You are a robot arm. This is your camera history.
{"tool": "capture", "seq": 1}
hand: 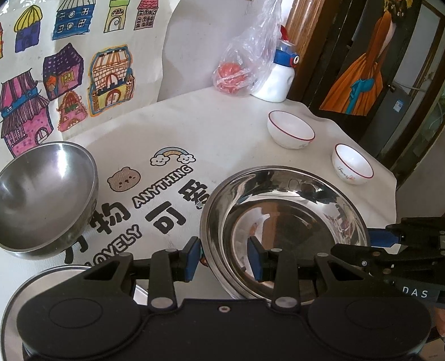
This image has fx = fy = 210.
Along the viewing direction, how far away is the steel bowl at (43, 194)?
about 15.8cm
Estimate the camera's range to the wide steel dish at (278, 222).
about 20.0cm
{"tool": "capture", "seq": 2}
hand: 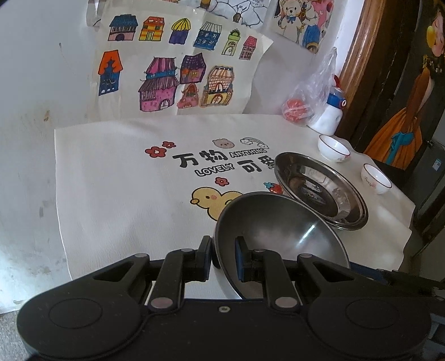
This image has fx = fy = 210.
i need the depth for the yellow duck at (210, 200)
about 25.4cm
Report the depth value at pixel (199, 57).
about 37.9cm
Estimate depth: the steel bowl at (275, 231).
about 19.1cm
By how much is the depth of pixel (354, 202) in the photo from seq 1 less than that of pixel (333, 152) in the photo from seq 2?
13.4cm
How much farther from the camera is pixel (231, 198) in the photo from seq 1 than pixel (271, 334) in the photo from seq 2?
14.8cm
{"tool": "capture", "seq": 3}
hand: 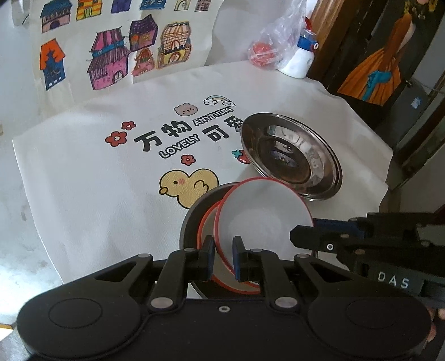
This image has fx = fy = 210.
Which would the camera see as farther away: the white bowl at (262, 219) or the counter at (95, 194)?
the counter
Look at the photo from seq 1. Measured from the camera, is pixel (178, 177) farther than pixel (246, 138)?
no
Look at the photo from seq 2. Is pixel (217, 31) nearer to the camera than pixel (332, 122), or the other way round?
pixel (217, 31)
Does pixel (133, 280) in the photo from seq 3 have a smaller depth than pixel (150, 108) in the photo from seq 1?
yes
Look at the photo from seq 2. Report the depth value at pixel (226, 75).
about 44.9cm
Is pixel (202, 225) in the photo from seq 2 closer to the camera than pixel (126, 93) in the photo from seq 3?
yes
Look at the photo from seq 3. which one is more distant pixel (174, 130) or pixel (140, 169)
pixel (174, 130)
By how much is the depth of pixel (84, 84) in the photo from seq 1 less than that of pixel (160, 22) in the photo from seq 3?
7.0cm
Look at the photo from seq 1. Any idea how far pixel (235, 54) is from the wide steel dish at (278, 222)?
about 37.5cm
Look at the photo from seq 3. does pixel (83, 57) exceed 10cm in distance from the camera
yes
